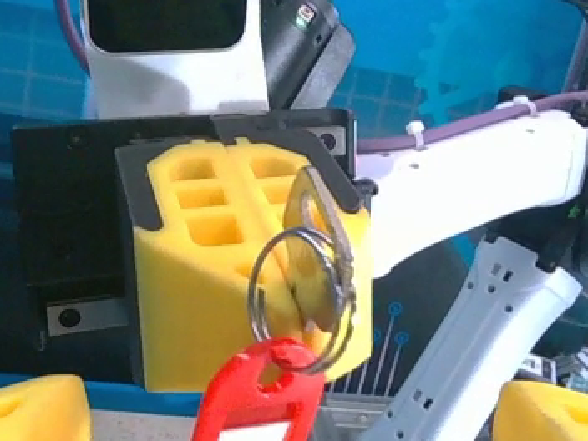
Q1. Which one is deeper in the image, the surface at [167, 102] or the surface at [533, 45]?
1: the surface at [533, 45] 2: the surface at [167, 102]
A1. 1

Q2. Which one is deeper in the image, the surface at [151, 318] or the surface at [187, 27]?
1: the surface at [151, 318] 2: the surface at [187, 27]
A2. 2

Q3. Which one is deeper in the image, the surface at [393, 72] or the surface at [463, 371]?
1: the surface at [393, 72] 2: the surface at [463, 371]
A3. 1

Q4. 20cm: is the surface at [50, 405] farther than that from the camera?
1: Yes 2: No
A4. 2

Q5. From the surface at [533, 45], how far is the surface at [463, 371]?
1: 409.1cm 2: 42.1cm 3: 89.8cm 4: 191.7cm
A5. 2

